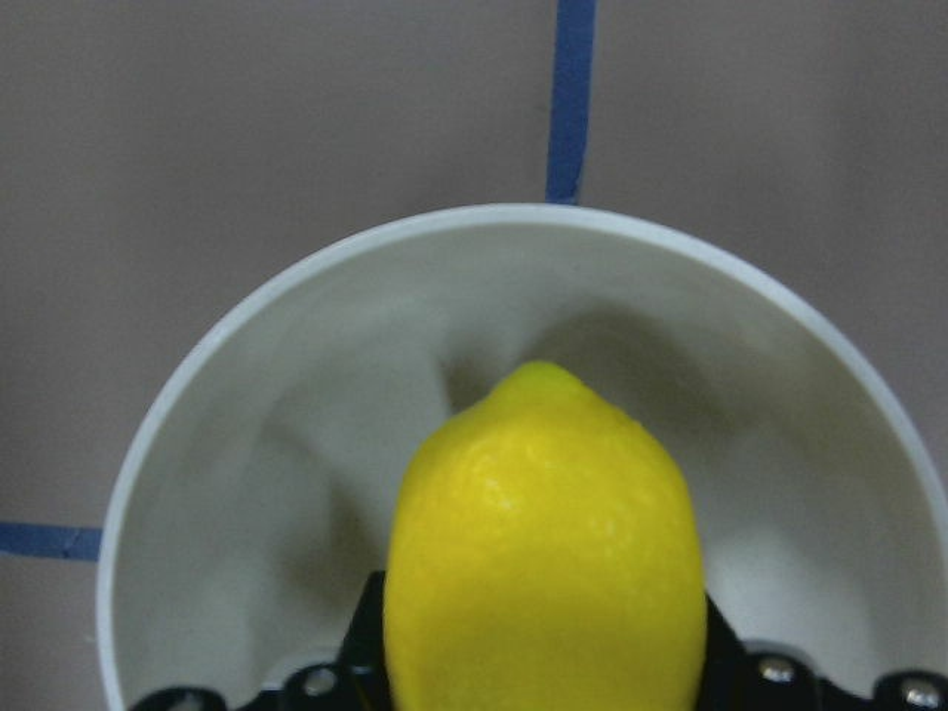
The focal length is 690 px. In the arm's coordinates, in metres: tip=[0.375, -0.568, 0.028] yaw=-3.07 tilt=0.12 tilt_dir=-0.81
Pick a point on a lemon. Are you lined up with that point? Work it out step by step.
Lemon: at (541, 550)
Where the gripper would land: (528, 561)
Error right in the picture ≈ 0.003 m
Error up in the picture ≈ 0.027 m
Picture right, in the arm's axes = (cos(yaw), sin(yaw)) = (cos(-3.07), sin(-3.07)) = (-0.997, -0.072)
Picture up, in the arm's axes = (-sin(yaw), cos(yaw)) = (0.072, -0.997)
Move = error right × picture right + error up × picture up = 0.003 × (-0.997, -0.072) + 0.027 × (0.072, -0.997) = (-0.001, -0.027) m
New position = tip + move = (0.375, -0.568) + (-0.001, -0.027) = (0.374, -0.595) m
Distance to move = √((-0.001)² + (-0.027)²) = 0.027 m
Lined up (within 0.02 m)? 0.027 ≥ 0.02, so no
